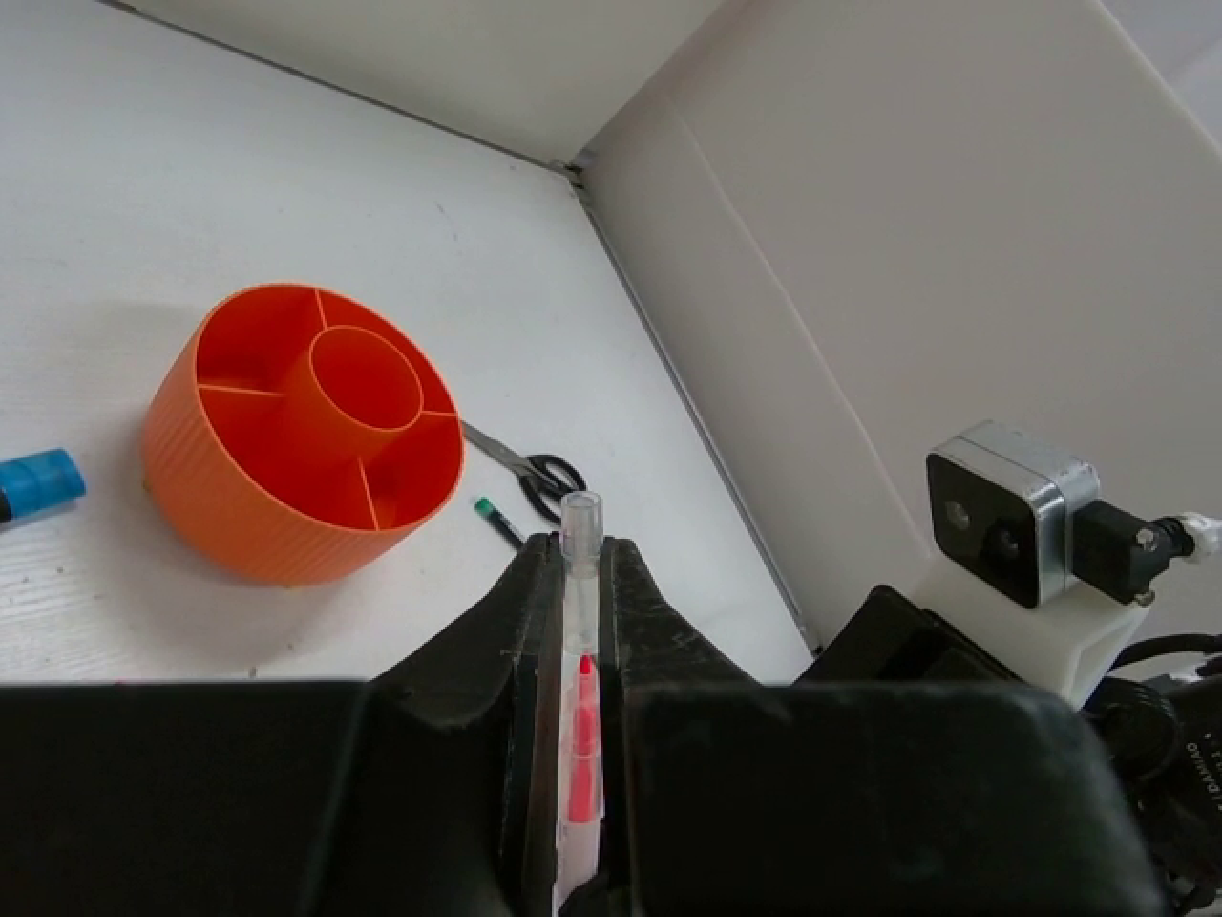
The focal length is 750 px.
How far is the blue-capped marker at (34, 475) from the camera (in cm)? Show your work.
Real size ≈ 2.6 cm
Opposite edges: (29, 454), (44, 510)
Apparent size = √((44 - 29)² + (510 - 454)²) = 58 px
Depth = focal length × real size / apparent size = 750 × 2.6 / 58 = 33.6 cm
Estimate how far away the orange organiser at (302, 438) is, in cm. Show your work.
Real size ≈ 13.8 cm
Opposite edges: (178, 360), (423, 523)
Apparent size = √((423 - 178)² + (523 - 360)²) = 294 px
Depth = focal length × real size / apparent size = 750 × 13.8 / 294 = 35.2 cm
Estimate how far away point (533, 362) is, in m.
0.691
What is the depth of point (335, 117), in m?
0.657
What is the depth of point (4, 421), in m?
0.351
